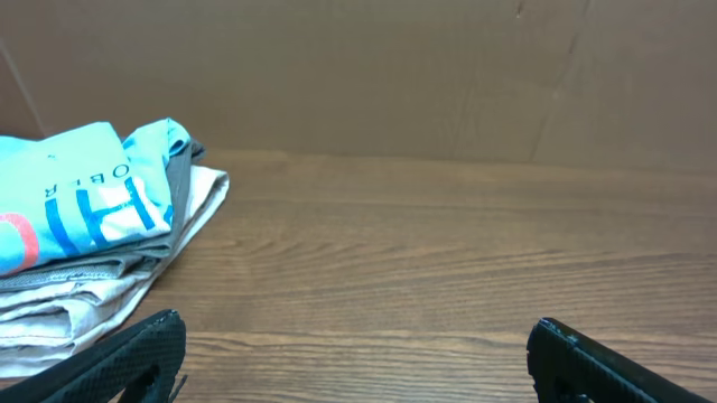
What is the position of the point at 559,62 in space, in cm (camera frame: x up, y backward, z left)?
(21.5, -55.2, -30.5)

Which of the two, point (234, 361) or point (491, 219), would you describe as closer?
point (234, 361)

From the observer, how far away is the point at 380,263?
0.378m

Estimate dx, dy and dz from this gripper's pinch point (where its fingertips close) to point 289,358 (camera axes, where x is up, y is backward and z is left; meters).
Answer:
(-0.084, -0.178, 0.052)

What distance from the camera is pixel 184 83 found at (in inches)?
21.12

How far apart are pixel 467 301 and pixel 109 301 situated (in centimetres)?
29.7

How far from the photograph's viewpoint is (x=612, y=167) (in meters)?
0.659

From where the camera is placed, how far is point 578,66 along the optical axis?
21.96 inches

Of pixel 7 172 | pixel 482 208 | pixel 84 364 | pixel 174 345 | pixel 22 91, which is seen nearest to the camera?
pixel 84 364

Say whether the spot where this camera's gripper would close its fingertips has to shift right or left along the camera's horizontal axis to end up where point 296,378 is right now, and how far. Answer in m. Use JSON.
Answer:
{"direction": "left", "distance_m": 0.045}

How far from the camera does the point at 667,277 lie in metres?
0.394

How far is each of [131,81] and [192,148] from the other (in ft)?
0.697

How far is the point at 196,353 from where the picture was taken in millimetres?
271

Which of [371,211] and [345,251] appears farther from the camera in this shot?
[371,211]

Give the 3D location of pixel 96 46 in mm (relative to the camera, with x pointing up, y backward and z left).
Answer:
(218, -502, 367)

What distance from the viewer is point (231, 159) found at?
1.844 ft

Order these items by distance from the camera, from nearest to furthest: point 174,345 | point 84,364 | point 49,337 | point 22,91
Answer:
point 84,364 < point 174,345 < point 49,337 < point 22,91

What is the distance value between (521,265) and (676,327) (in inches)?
5.49

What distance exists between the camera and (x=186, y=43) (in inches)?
19.94

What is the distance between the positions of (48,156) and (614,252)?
0.610 m

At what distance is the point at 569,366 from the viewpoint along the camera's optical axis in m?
0.078

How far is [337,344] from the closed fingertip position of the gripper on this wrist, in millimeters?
208

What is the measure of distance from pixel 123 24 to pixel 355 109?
0.339 metres

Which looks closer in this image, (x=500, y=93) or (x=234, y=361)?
(x=234, y=361)

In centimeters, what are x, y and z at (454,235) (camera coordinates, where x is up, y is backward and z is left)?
(-3.9, -43.2, -11.2)

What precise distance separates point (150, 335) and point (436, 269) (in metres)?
0.324

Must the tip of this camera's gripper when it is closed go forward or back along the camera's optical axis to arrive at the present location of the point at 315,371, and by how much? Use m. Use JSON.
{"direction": "forward", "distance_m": 0.171}
